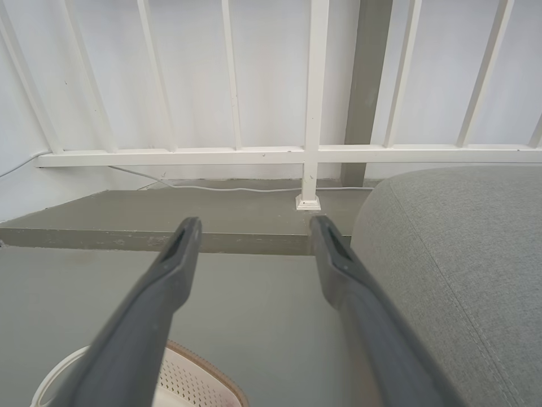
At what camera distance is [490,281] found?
0.275 meters

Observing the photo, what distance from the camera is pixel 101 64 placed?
2.740ft

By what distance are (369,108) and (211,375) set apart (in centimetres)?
82.0

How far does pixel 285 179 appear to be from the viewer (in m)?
1.020

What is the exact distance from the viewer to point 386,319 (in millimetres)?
69

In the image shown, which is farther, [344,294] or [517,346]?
[517,346]

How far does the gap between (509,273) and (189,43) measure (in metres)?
0.912

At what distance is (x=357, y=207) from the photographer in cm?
85.4

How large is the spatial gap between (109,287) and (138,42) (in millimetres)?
740

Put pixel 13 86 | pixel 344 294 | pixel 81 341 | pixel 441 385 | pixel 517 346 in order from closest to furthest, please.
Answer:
pixel 441 385 → pixel 344 294 → pixel 517 346 → pixel 81 341 → pixel 13 86

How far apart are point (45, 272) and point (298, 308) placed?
2.361 feet

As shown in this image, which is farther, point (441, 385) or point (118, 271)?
point (118, 271)

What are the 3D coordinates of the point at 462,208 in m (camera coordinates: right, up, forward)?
(0.239, -0.007, 0.365)

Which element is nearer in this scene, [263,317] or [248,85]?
[263,317]

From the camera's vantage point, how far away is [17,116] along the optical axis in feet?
2.377

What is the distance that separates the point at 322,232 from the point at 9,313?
34.75 inches

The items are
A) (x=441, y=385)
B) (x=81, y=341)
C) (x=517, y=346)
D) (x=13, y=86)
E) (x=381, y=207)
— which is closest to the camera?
(x=441, y=385)

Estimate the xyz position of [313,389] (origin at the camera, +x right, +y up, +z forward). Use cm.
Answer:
(7.3, -32.6, 48.8)

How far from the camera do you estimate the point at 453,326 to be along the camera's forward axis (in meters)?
0.265

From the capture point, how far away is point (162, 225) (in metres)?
0.790

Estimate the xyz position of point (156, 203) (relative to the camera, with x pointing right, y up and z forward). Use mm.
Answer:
(-380, -2, 893)

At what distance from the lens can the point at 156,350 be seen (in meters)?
0.065

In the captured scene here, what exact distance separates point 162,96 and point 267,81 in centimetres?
33.9
